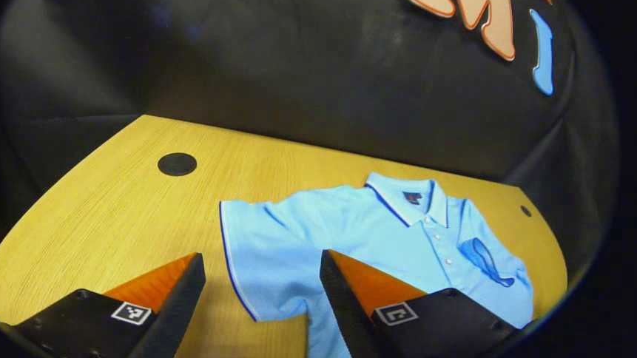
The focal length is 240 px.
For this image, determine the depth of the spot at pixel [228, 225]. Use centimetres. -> 22.3 centimetres
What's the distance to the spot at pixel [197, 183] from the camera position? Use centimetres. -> 26.8 centimetres
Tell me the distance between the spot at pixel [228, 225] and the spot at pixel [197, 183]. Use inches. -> 3.5 inches
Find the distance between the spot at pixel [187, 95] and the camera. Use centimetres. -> 32.0 centimetres
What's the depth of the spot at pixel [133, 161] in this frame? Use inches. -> 9.9 inches
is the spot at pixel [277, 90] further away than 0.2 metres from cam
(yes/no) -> yes
